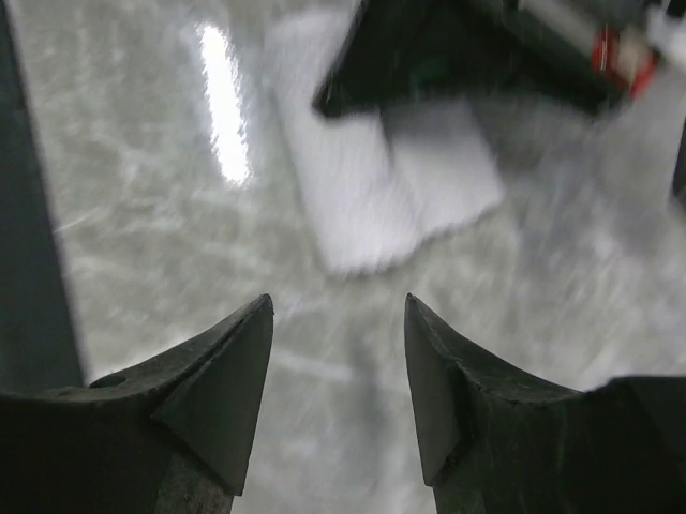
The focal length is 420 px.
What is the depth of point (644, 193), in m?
0.24
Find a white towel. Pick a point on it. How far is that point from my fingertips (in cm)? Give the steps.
Where the fingertips would meet: pixel (336, 307), depth ≈ 14.9 cm
White towel: pixel (379, 195), depth ≈ 21.0 cm
Ahead = object depth - fingertip depth = 21.0 - 14.9 = 6.1 cm
Right of the fingertips ≈ 1.9 cm
Down from the fingertips ≈ -4.8 cm
Distance = √(ahead² + right² + down²) = √(6.1² + 1.9² + (-4.8)²) = 8.0 cm
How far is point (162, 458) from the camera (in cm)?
6.6
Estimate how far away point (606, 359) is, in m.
0.25
